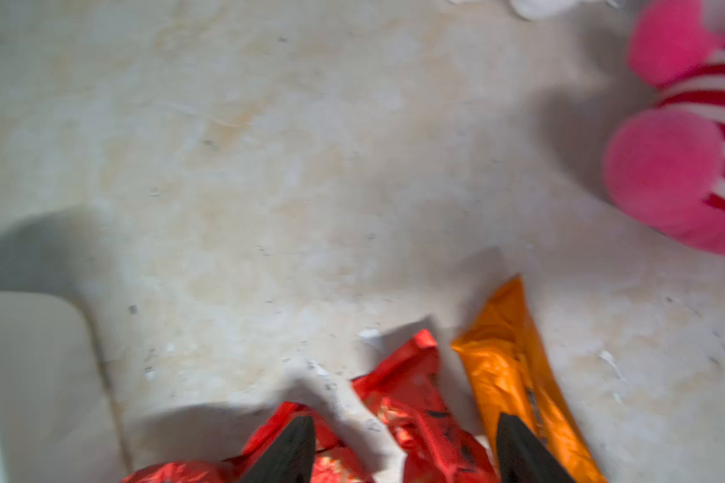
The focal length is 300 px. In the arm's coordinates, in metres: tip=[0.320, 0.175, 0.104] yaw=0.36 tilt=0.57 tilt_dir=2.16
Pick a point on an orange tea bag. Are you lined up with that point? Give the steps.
Orange tea bag: pixel (500, 349)
Where the gripper would land: (406, 378)
Gap right in the image ≈ 0.049 m
Gap up in the image ≈ 0.017 m
Image right, in the arm's axes = (cos(yaw), sin(yaw)) = (cos(0.36), sin(0.36)) = (0.936, 0.352)
Image up, in the arm's axes = (-sin(yaw), cos(yaw)) = (-0.352, 0.936)
Move = gap right × image right + gap up × image up = 0.049 × (0.936, 0.352) + 0.017 × (-0.352, 0.936) = (0.040, 0.033) m
Goal = tip + move = (0.320, 0.175) + (0.040, 0.033) = (0.360, 0.208) m
Length of the move = √(0.040² + 0.033²) = 0.052 m
Lined up (within 0.02 m)? 0.052 ≥ 0.02, so no
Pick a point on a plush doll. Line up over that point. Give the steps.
Plush doll: pixel (709, 161)
Where the gripper would land: (406, 378)
Gap right in the image ≈ 0.124 m
Gap up in the image ≈ 0.093 m
Image right, in the arm's axes = (cos(yaw), sin(yaw)) = (cos(0.36), sin(0.36)) = (0.936, 0.352)
Image up, in the arm's axes = (-sin(yaw), cos(yaw)) = (-0.352, 0.936)
Move = gap right × image right + gap up × image up = 0.124 × (0.936, 0.352) + 0.093 × (-0.352, 0.936) = (0.083, 0.131) m
Goal = tip + move = (0.320, 0.175) + (0.083, 0.131) = (0.403, 0.306) m
Length of the move = √(0.083² + 0.131²) = 0.155 m
Lined up before the move (within 0.02 m)? 0.155 ≥ 0.02, so no
